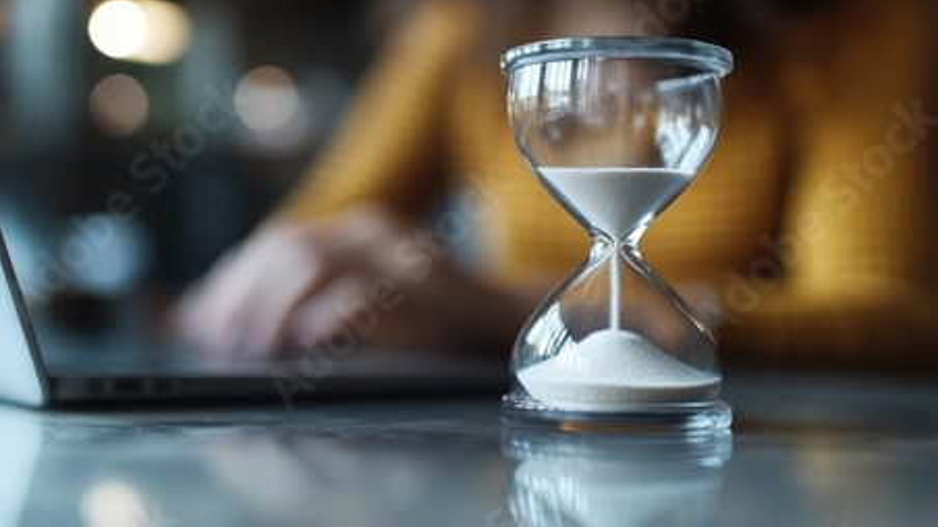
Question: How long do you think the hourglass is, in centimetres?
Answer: 15.2 centimeters

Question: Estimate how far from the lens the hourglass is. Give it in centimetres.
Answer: 71.2 centimeters

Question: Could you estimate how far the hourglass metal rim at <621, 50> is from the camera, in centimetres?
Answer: 70.4 centimeters

